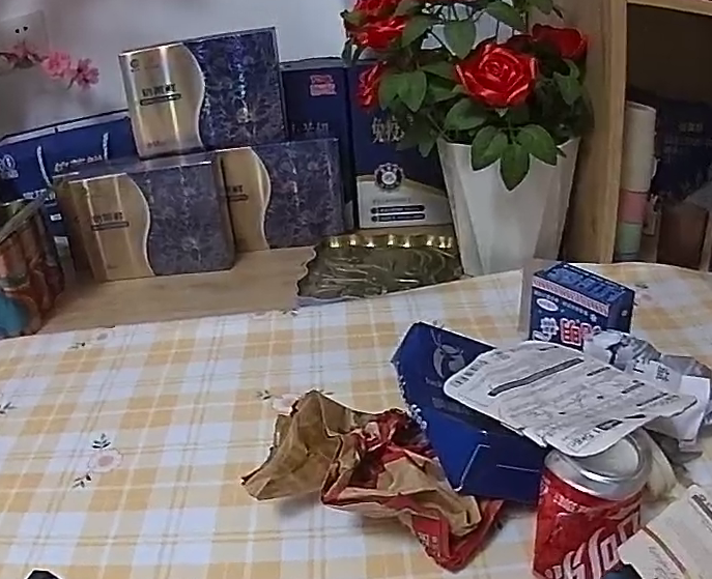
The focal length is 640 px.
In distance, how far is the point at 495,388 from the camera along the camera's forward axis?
0.422m

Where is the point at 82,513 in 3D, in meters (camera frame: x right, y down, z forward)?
(-0.212, 0.168, 0.438)

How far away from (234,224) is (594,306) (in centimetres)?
59.0

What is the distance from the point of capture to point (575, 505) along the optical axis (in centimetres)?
31.0

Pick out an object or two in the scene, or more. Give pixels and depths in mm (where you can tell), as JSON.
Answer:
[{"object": "dented red soda can", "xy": [590, 519], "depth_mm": 324}, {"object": "opened blue carton", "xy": [465, 415]}, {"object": "yellow plaid tablecloth", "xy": [227, 529], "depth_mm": 421}, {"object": "crumpled brown-and-red wrapper", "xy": [362, 467], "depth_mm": 411}, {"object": "white card", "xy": [688, 545], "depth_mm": 372}, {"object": "white printed sheet", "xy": [569, 389], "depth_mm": 405}]

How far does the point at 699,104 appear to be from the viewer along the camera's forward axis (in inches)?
37.32

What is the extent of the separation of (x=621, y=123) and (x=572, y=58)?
95 millimetres

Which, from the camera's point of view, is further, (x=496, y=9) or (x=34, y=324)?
(x=34, y=324)

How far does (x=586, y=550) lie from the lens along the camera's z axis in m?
0.344

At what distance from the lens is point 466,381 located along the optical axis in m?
0.439

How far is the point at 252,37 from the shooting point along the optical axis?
0.802m

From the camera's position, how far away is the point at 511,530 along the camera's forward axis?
1.329ft

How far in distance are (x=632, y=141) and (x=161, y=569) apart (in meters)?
0.685

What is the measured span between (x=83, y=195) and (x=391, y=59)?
0.470 metres

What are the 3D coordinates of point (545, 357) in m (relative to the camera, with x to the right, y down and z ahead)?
(0.140, 0.048, 0.455)

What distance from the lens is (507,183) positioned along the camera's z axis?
64.0 cm

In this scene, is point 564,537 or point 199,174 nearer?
point 564,537

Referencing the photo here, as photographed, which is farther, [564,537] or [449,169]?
[449,169]
